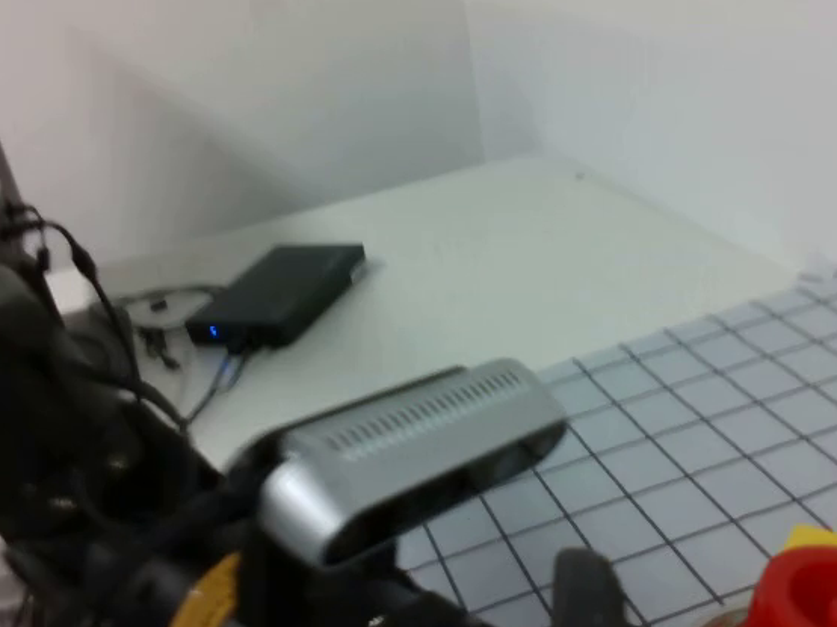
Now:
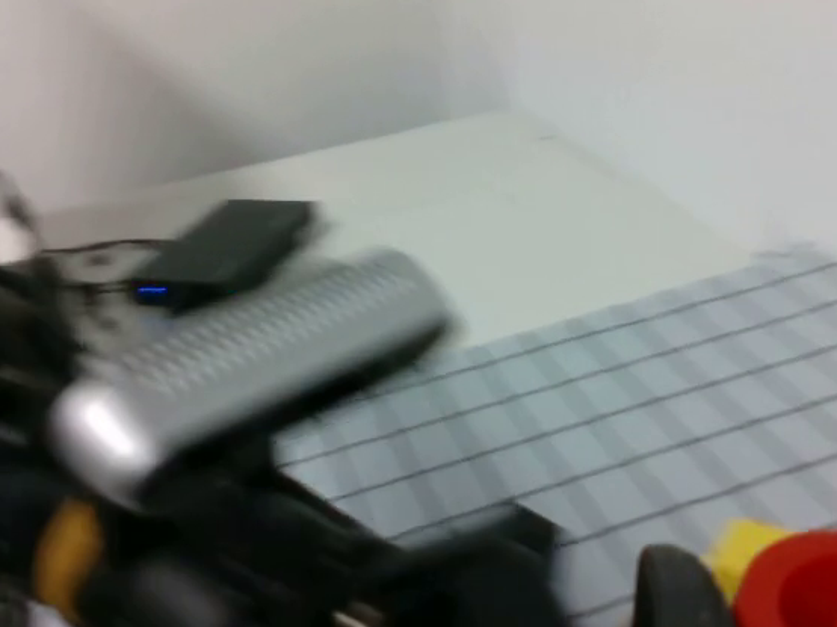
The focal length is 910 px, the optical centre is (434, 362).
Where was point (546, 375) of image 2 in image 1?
[594, 399]
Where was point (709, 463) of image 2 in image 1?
[761, 477]
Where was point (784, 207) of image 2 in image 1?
[822, 230]
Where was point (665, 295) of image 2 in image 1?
[708, 319]
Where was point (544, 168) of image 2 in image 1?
[581, 203]
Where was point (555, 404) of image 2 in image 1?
[605, 426]
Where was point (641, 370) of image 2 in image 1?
[688, 392]
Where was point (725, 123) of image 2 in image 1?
[759, 151]
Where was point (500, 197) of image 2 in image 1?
[539, 232]
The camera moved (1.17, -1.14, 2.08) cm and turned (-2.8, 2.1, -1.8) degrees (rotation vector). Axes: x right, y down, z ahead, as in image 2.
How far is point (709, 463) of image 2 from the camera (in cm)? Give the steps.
In image 1: (761, 477)
Lens distortion: small
Corrected for the turn = (761, 477) rotated by (2.8, -2.1, 1.8) degrees = (719, 440)
Disparity in y = 440 - 463 = -23 px
Pixels from centre = 440 - 362 = 78 px
Depth = (focal length × move down - pixels from centre × move ahead) / disparity = (910 × (-1.14) - 78 × 2.08) / (-23) = (-1037.4 - 162.24) / (-23) = -1199.64 / (-23) = 52.2 cm
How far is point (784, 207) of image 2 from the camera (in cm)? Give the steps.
In image 1: (822, 230)
Lens distortion: small
Corrected for the turn = (822, 230) rotated by (2.8, -2.1, 1.8) degrees = (791, 198)
Disparity in y = 198 - 207 = -9 px, too small to triangulate
Estimated depth ≈ 68.3 cm
